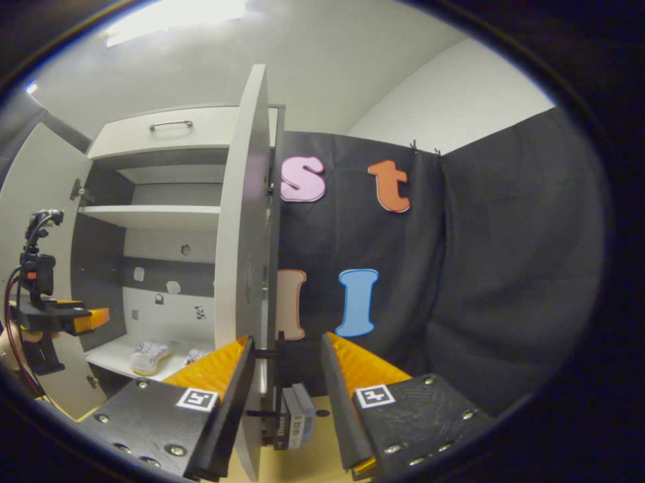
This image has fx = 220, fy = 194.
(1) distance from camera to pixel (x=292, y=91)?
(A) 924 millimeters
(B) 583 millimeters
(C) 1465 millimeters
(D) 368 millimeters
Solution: C
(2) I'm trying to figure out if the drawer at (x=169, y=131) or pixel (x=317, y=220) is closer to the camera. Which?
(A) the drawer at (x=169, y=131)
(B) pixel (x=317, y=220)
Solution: A
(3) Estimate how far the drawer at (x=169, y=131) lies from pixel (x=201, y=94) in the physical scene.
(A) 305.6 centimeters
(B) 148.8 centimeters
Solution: B
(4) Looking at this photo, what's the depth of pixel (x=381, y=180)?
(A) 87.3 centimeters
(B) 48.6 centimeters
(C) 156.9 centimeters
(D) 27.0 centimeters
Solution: A
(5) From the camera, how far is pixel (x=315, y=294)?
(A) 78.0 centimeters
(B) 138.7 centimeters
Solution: A
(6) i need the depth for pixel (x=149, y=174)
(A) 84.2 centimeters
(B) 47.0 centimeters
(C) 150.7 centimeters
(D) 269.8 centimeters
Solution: B
